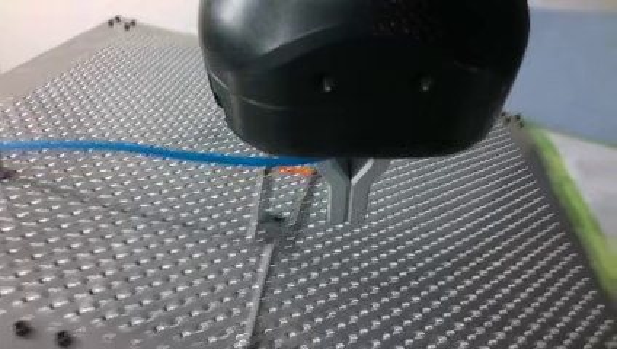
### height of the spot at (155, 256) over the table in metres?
0.000 metres

